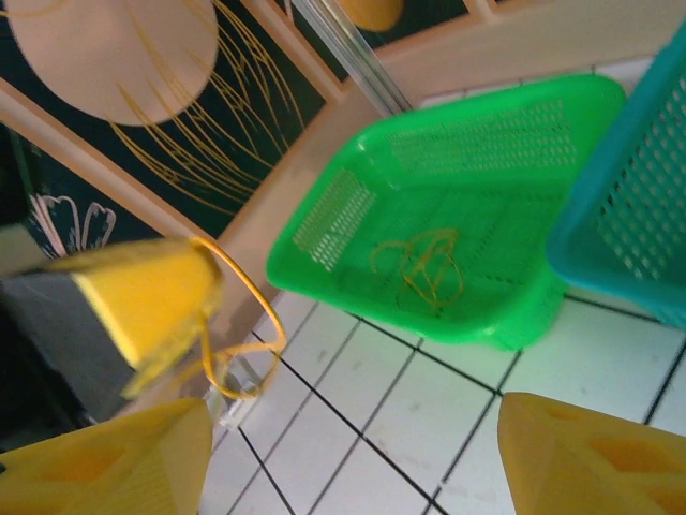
- Determine whether the teal basket at column 617, row 238 is within 10 cm of the end-effector fingertips.
(A) No (B) Yes
- A
